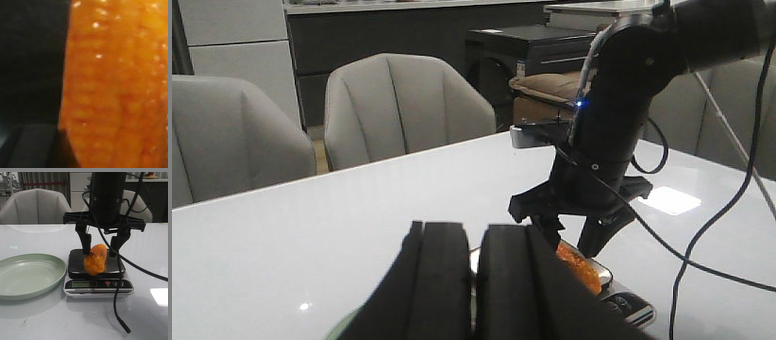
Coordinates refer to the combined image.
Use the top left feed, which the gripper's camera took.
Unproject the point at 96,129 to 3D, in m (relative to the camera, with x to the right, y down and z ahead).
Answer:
(0.003, 0.012, 0.108)

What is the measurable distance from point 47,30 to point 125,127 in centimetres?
6.6

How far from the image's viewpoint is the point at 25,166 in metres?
0.098

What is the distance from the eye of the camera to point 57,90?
0.535 ft

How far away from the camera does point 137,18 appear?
105 millimetres

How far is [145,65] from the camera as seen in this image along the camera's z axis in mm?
107

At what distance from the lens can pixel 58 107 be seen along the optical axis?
16.5 centimetres

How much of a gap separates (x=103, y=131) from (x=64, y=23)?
2.42 inches

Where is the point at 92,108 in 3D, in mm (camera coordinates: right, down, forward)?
(2, 6, 108)

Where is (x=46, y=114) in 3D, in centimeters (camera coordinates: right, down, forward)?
(-1.5, 1.2, 16.6)

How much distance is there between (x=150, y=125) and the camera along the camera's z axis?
10.8cm

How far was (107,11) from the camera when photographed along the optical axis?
0.343 ft

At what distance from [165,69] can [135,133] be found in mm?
19

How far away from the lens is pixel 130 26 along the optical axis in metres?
0.105

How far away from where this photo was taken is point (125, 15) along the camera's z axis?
4.10 inches

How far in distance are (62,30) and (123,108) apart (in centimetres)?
6.0
